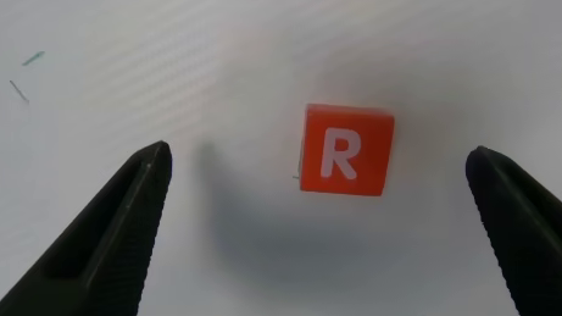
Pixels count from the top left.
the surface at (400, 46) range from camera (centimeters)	13.9
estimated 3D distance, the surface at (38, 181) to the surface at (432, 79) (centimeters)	15.6
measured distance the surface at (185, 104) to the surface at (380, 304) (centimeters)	11.7
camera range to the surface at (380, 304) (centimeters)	16.8
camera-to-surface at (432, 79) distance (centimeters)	14.1
